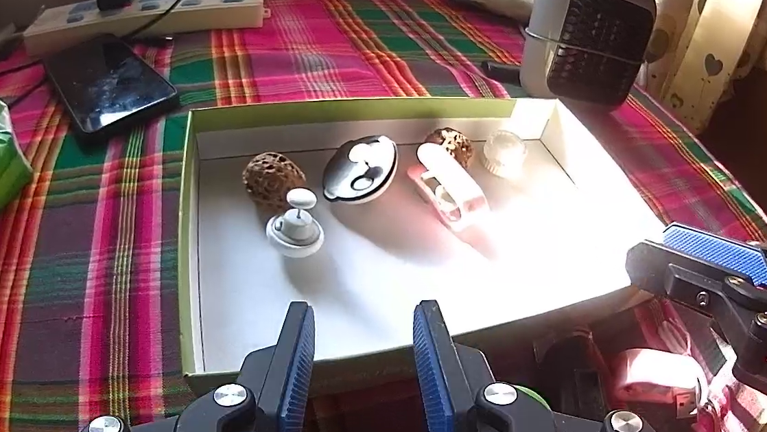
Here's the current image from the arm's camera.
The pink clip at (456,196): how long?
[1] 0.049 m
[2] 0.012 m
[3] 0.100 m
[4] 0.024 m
[1]
